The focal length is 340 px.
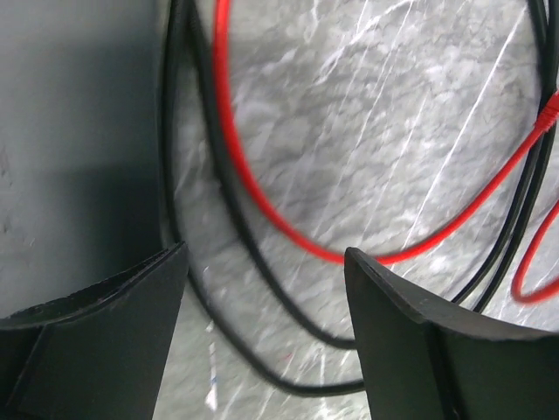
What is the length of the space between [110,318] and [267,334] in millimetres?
142

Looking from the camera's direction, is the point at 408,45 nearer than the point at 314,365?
Yes

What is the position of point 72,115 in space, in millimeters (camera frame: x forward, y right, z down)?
(128, -78, -36)

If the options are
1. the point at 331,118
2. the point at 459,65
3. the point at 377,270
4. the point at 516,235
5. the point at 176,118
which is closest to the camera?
the point at 377,270

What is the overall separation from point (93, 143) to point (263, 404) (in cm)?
20.0

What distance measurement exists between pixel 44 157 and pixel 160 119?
45 mm

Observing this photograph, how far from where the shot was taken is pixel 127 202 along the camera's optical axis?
0.486ft

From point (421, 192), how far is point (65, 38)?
0.670 ft

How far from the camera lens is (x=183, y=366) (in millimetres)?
194

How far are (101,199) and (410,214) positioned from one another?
182 millimetres

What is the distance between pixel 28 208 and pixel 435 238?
239mm

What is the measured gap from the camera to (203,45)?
0.440ft

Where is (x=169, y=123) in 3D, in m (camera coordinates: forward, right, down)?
(0.143, -0.045, -0.037)

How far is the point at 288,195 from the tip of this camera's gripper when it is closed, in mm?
43

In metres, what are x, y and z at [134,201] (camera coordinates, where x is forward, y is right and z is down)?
(0.149, -0.063, -0.005)

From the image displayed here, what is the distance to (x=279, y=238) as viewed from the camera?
7.44 inches

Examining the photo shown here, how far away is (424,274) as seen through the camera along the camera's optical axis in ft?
0.846

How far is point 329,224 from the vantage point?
200 mm

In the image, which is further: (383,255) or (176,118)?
(383,255)

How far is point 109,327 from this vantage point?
83 millimetres

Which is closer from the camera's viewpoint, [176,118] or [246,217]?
[176,118]

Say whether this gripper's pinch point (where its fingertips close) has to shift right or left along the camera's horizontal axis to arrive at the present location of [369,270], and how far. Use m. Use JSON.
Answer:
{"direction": "right", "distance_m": 0.036}

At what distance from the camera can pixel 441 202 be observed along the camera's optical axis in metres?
0.236

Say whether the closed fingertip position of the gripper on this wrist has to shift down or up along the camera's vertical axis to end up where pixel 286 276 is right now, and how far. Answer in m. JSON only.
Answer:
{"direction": "down", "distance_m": 0.020}

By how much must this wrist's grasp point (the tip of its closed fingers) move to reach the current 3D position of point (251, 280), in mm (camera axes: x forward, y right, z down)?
(43, -9, 20)

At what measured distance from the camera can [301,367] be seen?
238 mm

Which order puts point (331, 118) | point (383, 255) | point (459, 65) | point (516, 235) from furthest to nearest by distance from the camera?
point (516, 235) > point (383, 255) > point (459, 65) > point (331, 118)
